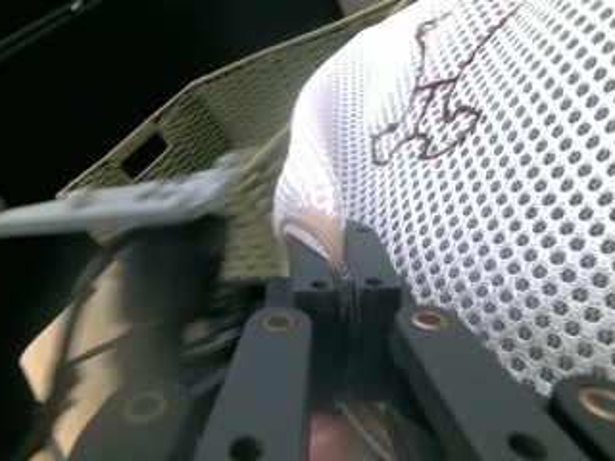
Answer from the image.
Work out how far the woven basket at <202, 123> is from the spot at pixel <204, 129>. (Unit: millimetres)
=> 9 millimetres
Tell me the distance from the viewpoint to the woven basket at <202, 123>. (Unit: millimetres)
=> 635 millimetres
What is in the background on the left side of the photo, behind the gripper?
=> A beige basket with a woven texture sits in front of a very dark area.
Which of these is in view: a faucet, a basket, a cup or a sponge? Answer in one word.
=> Basket
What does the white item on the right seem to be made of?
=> Mesh fabric
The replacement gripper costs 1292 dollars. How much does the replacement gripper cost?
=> 1292 dollars
